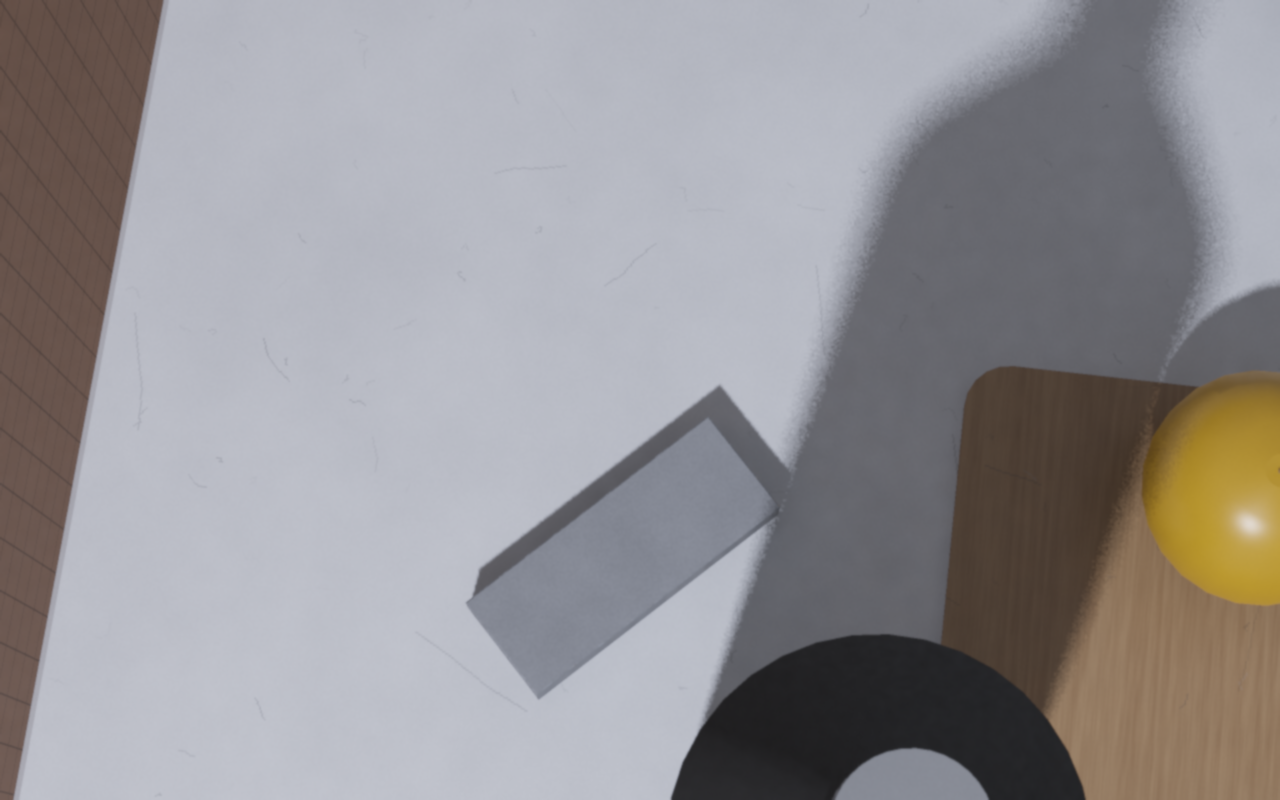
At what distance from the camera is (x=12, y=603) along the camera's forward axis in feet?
3.358

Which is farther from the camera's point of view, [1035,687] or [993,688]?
[1035,687]

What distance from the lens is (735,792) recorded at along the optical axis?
0.594m

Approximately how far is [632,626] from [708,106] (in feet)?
0.513

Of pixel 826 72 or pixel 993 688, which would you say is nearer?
pixel 993 688

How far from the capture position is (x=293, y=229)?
879mm

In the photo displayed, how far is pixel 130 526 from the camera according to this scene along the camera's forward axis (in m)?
0.863

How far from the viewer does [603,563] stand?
84.4cm

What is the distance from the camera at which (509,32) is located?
890 mm

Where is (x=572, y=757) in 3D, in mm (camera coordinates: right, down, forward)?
(-19, 102, 851)

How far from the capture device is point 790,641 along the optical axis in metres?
0.857

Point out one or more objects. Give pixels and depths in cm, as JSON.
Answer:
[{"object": "block", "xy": [623, 557], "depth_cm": 84.4}]

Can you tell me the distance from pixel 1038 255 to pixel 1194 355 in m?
0.054

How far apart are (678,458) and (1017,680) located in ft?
0.379

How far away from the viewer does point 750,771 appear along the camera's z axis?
1.945ft

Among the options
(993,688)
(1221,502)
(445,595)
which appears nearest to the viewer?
(993,688)

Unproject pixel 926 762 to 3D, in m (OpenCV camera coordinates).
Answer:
(0.052, 0.065, 0.540)

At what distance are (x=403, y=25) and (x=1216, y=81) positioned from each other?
0.793 ft
